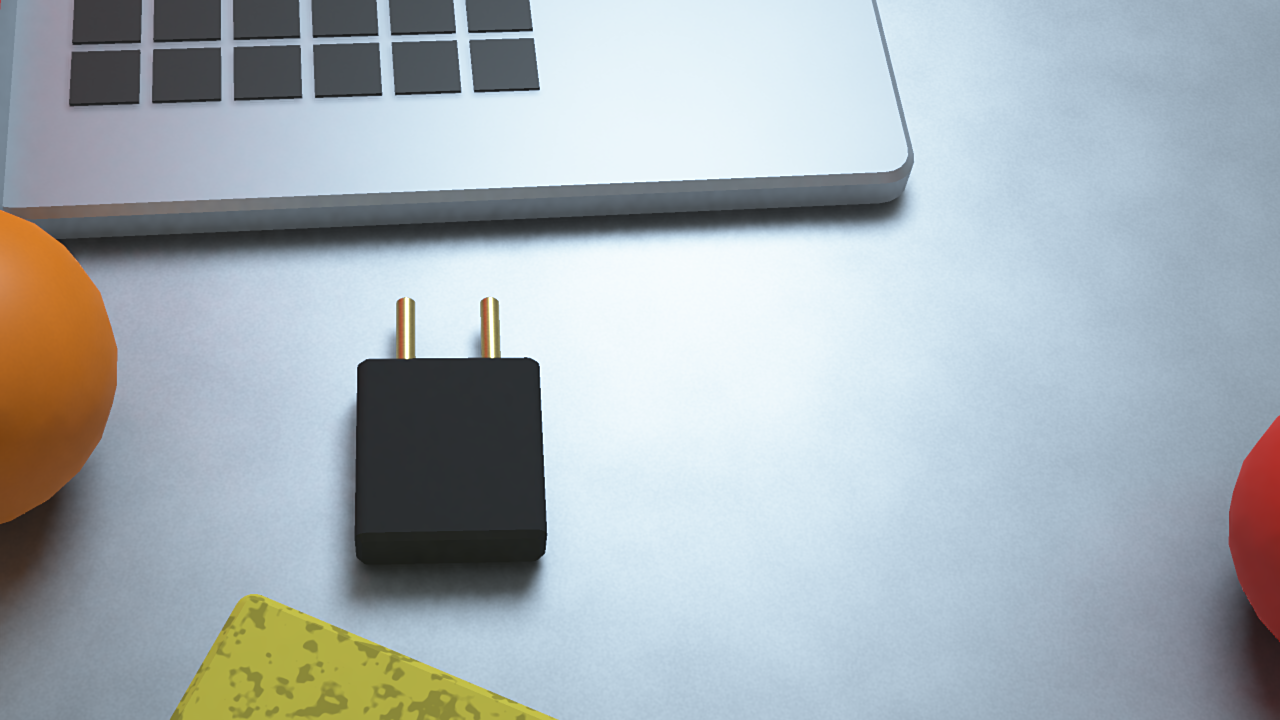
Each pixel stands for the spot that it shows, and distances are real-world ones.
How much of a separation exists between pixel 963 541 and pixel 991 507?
11mm

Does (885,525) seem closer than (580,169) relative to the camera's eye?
Yes

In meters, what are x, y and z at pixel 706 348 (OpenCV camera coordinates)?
(0.015, -0.003, 0.435)

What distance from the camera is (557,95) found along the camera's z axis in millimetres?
456

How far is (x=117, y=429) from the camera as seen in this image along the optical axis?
0.410 m

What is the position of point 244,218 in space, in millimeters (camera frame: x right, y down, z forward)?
(-92, -33, 435)

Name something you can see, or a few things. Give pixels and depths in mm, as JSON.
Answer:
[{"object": "plug", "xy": [449, 453], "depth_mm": 399}]

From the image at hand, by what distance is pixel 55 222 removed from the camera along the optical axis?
1.403ft

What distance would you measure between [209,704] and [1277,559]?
8.28 inches

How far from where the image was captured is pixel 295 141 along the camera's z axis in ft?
1.448

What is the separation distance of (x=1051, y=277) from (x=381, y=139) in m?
0.165

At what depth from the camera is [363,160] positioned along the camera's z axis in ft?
1.445

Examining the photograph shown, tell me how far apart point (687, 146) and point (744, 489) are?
0.289ft

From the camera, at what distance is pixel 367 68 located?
0.454m

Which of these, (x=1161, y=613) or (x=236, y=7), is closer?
(x=1161, y=613)

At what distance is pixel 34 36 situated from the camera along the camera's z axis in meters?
0.451

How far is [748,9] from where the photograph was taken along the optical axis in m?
0.477
